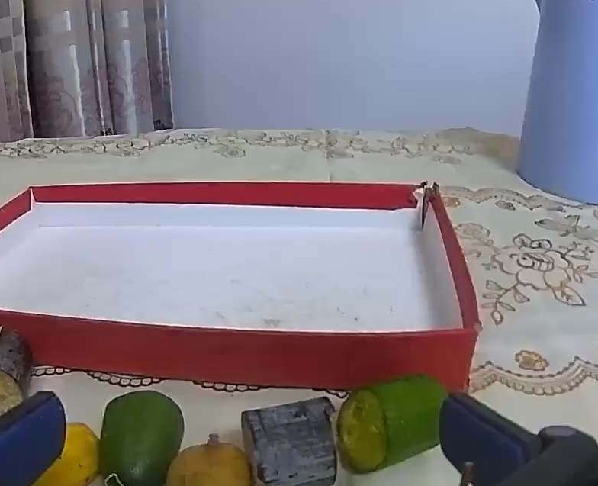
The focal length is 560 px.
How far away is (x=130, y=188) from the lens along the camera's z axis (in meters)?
0.423

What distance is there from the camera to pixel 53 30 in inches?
36.69

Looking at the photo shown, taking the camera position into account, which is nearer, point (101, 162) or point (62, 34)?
point (101, 162)

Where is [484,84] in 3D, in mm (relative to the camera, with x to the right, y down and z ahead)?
(389, -329, 1111)

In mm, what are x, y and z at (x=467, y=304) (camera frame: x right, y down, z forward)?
(83, 29, 270)

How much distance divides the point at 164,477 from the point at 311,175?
1.271ft

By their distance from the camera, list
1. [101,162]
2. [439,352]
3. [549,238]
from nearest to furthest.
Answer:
[439,352] → [549,238] → [101,162]

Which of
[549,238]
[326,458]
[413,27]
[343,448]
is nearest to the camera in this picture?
[326,458]

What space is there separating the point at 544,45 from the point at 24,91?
0.864 meters

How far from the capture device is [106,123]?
113.7 centimetres

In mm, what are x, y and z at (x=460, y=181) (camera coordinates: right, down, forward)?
(158, -61, 541)

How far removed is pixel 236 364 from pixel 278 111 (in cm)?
113.4

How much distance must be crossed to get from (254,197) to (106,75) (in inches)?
33.63

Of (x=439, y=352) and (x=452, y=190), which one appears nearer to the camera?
(x=439, y=352)

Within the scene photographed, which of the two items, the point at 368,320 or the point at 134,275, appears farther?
the point at 134,275

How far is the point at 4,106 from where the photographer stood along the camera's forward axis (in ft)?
2.956

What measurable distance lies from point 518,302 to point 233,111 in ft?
3.735

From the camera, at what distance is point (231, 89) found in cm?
135.6

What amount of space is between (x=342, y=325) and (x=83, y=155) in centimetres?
44.4

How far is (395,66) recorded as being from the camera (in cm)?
117.7

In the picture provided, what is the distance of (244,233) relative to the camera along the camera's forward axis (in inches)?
16.15

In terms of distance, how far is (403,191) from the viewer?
40.9cm

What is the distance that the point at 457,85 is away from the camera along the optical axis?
44.74 inches
